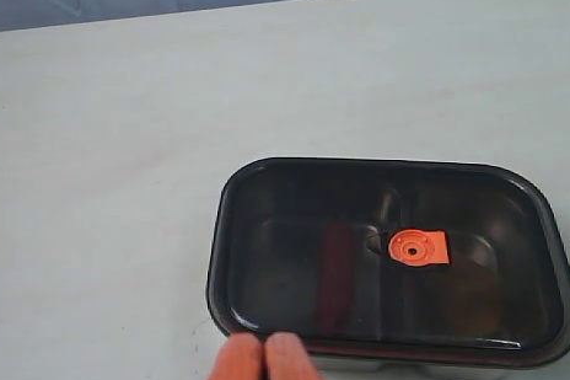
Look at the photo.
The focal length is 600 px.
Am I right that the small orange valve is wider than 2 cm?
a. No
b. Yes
b
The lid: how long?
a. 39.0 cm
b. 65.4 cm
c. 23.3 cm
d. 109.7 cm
c
